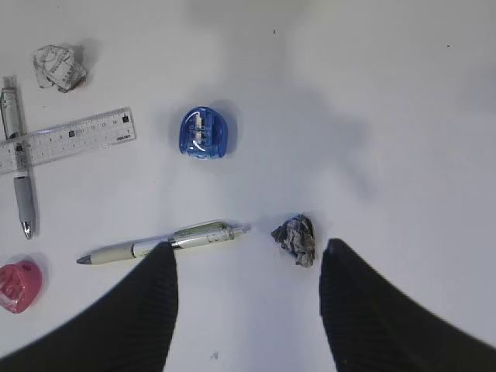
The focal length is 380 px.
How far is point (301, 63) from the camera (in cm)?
29.9
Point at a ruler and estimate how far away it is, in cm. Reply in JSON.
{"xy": [111, 128], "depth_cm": 33.2}
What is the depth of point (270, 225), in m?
0.298
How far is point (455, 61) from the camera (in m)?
0.275
